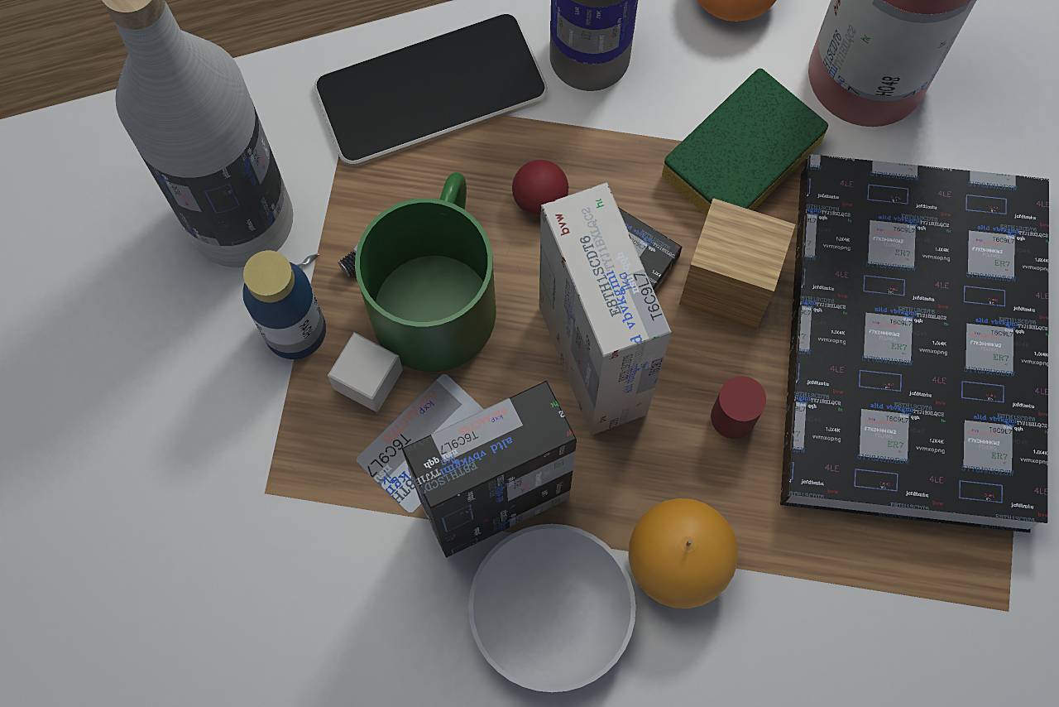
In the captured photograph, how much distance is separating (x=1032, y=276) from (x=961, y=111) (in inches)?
5.83

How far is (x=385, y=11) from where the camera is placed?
2.116 m

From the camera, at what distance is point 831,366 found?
95.8 centimetres

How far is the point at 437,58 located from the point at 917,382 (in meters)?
0.414

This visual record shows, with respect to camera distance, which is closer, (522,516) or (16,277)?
(522,516)

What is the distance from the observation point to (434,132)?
3.409 feet

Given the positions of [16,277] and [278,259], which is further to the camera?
[16,277]

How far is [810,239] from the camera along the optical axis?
986 millimetres

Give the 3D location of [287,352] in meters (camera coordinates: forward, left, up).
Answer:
(0.980, 0.165, 0.001)

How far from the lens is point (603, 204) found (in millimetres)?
838

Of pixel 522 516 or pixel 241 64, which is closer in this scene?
pixel 522 516

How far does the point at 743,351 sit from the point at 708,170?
12.9 centimetres

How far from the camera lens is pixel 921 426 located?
3.103ft

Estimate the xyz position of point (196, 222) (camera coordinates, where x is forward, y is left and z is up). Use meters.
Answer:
(0.944, 0.218, 0.086)

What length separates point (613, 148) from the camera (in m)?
1.044

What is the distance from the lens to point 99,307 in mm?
1007

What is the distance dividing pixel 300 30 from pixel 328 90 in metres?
1.110

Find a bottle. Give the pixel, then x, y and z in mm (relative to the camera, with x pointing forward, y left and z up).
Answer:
(199, 135), at (835, 191, 126)

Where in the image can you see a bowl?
(552, 608)
